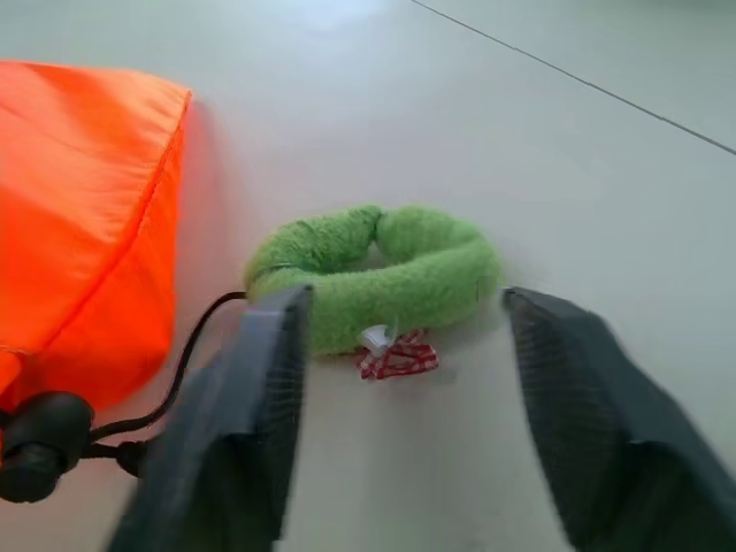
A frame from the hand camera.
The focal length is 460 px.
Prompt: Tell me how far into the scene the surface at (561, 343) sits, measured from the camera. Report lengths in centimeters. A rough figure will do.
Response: 8 centimeters.

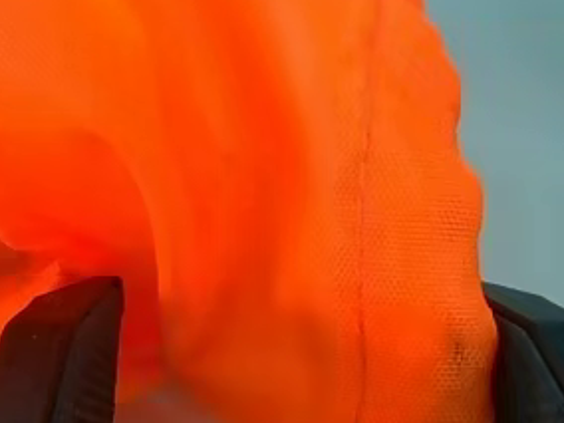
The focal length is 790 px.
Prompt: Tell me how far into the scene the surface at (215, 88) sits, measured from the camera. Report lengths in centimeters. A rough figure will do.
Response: 9 centimeters.

